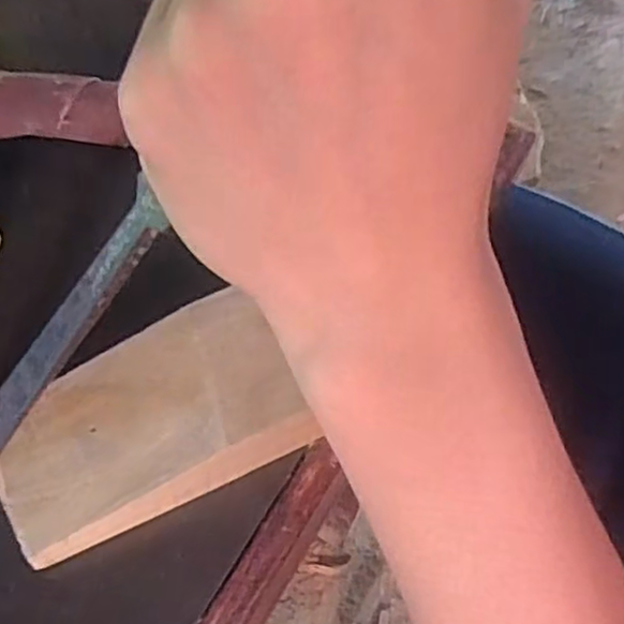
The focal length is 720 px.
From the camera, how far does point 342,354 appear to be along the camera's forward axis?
0.556ft

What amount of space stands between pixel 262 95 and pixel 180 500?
0.156 metres

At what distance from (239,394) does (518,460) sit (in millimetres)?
101

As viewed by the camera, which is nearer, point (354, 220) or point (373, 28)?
point (373, 28)

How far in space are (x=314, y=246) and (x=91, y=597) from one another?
150mm

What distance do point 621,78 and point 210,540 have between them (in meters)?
1.439

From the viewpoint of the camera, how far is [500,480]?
0.543 ft

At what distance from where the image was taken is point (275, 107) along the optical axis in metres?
0.139

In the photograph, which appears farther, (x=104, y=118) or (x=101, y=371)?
(x=104, y=118)

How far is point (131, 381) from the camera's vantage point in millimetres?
245

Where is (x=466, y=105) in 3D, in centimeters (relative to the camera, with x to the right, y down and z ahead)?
(2.9, -3.9, 14.9)

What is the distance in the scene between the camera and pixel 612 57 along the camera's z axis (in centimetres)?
148.4

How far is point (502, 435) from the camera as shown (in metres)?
0.165

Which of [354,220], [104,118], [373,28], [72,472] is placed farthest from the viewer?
[104,118]

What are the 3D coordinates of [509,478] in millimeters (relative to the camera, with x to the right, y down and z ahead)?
(44, 38, 165)

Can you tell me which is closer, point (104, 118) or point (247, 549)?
point (247, 549)

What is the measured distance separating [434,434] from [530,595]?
0.137 ft

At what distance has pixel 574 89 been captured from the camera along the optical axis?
4.711 ft

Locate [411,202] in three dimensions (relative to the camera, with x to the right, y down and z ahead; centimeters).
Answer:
(2.0, -2.2, 15.5)

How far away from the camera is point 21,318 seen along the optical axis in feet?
0.942

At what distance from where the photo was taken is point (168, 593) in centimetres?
23.1

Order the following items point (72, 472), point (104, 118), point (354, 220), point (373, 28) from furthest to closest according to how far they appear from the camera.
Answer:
point (104, 118)
point (72, 472)
point (354, 220)
point (373, 28)

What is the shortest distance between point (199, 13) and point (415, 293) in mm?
72
